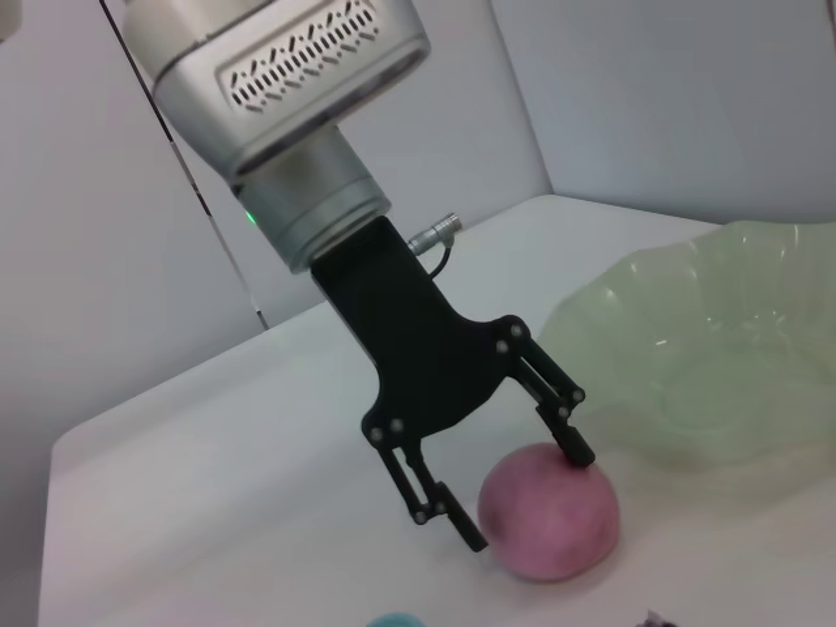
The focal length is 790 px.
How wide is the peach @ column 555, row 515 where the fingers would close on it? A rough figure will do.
Maybe 6 centimetres.
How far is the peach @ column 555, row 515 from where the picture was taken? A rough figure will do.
36 centimetres or so.
